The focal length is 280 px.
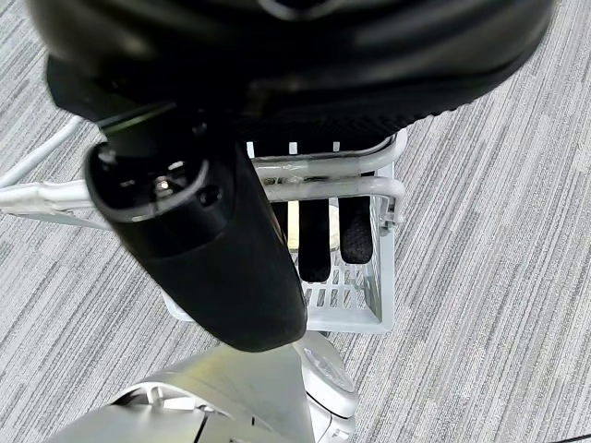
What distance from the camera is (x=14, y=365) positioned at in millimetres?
565

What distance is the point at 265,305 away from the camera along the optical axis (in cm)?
7.0

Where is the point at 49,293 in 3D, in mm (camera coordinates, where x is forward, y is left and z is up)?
(595, 533, -135)

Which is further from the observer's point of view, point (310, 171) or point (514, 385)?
point (514, 385)

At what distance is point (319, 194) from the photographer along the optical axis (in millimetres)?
106

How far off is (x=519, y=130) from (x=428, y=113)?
0.85m

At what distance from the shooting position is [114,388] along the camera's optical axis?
562mm

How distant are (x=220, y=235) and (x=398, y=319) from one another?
624 mm

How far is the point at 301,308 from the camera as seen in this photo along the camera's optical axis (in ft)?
0.28

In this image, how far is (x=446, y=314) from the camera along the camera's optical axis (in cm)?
60.0

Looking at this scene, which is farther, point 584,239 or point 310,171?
point 584,239

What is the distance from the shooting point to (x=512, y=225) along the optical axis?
0.64 meters

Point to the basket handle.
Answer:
(323,188)

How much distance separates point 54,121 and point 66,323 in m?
0.48

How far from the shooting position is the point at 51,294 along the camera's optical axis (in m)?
0.59

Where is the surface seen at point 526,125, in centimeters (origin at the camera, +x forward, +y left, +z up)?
(69.0, -58.3, 26.4)

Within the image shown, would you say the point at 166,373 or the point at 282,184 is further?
the point at 166,373

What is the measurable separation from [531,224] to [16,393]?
1.19 metres
